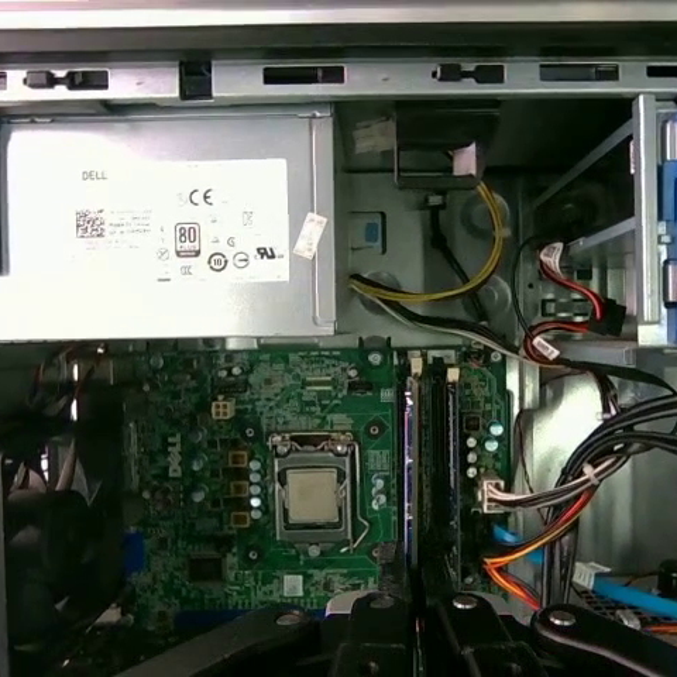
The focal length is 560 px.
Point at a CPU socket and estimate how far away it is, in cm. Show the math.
Position in the image: (312, 461)
Endpoints: (313, 433), (313, 542)
Size in pixels = 542 - 433 = 109 px
Physical size: about 6.5 cm
Distance = focal length * physical size / size in pixels = 560 * 6.5 / 109 = 33.4 cm
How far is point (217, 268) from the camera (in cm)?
19.5
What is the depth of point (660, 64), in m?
0.185
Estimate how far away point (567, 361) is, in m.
0.275
